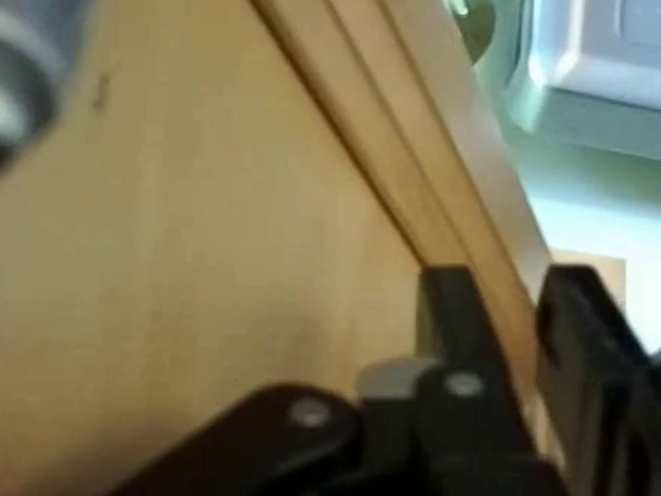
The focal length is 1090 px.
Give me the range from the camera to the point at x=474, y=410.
Close to 12.4 cm.
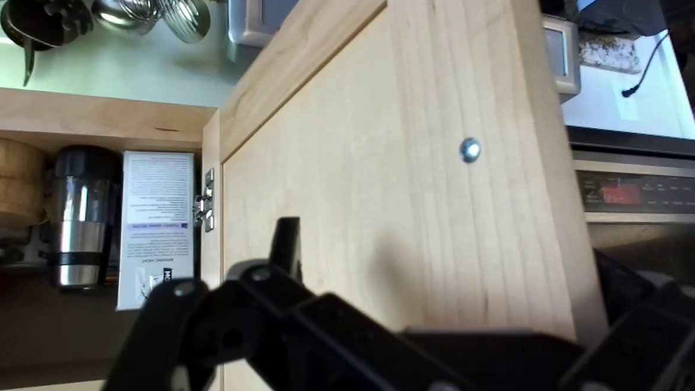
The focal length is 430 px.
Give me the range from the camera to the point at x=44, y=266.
Close to 50.6 cm.
